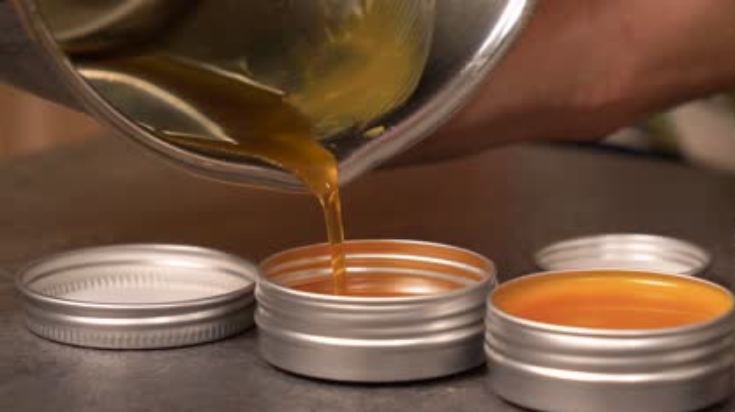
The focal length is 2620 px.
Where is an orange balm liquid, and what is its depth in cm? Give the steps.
Location: (612, 300)
Opposite edges: (492, 298), (732, 301)
Apparent size = √((732 - 492)² + (301 - 298)²) = 240 px
Real size ≈ 6.7 cm
Distance from the camera = focal length · real size / apparent size = 2620 · 6.7 / 240 = 73.1 cm
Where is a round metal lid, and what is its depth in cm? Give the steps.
Location: (138, 296)
Opposite edges: (22, 298), (252, 294)
Apparent size = √((252 - 22)² + (298 - 294)²) = 230 px
Real size ≈ 7.0 cm
Distance from the camera = focal length · real size / apparent size = 2620 · 7.0 / 230 = 79.7 cm
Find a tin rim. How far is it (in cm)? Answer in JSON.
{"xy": [612, 331], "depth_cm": 68.2}
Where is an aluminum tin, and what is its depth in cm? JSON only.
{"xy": [612, 365], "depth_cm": 68.1}
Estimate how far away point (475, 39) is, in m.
0.764
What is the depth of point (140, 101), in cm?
75.9
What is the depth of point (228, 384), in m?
0.723
